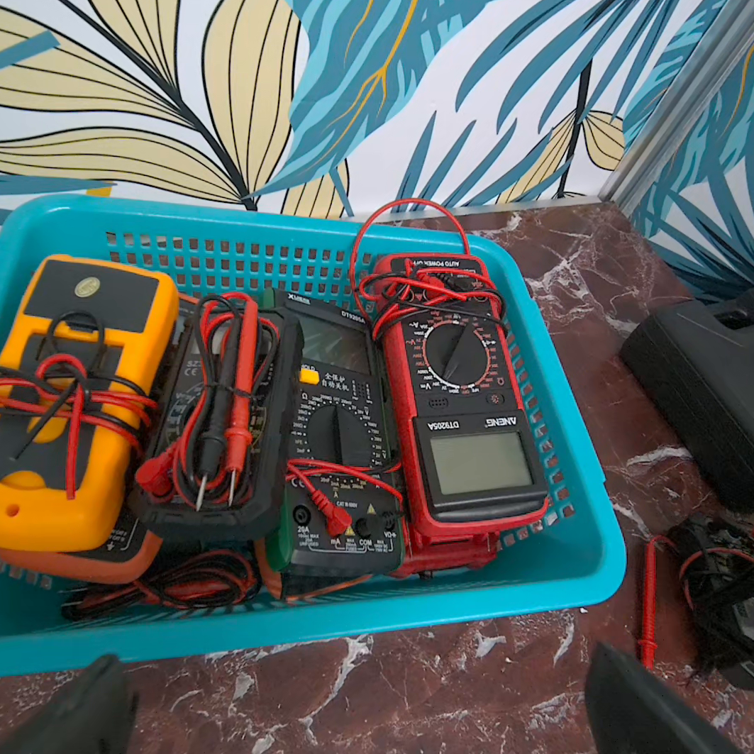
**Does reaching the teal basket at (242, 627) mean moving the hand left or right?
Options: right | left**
left

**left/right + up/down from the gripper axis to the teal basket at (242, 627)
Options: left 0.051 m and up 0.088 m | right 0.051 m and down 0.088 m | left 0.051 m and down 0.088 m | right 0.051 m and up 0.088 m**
left 0.051 m and down 0.088 m

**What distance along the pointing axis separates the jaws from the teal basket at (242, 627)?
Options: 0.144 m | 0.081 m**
0.081 m

